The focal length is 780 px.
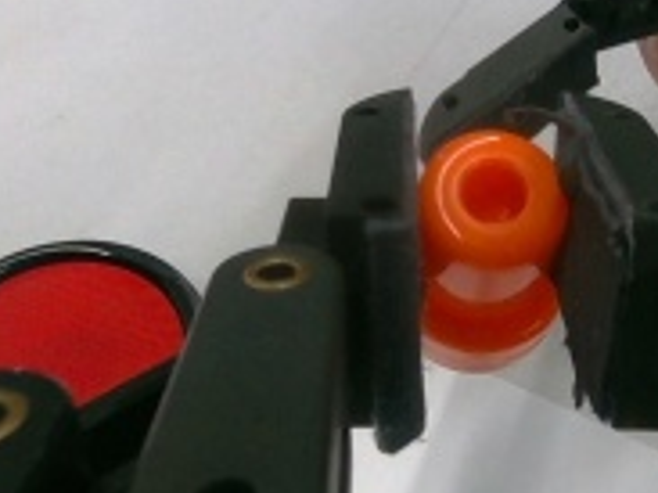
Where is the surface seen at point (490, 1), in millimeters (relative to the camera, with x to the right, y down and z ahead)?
(65, -98, 305)

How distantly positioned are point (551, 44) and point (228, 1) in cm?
17.7

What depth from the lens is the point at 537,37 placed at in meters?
0.144

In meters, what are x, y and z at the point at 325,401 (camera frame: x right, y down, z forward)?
(0.000, 0.012, 0.064)

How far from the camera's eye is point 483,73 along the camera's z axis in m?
0.146

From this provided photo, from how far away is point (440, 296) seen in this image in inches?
4.31

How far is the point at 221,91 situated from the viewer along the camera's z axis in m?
0.265

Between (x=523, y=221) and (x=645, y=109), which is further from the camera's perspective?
(x=645, y=109)

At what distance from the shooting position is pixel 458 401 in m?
0.202

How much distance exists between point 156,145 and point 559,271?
170mm

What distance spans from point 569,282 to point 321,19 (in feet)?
0.697

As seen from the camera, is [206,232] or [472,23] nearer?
[206,232]

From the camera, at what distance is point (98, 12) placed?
284mm

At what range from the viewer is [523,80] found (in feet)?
0.469

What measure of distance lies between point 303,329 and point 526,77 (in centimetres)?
9.0

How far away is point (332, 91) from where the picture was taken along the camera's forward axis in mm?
268

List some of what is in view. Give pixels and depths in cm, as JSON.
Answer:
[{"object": "orange stamp", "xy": [490, 210], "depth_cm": 10.7}]

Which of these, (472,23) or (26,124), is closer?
(26,124)
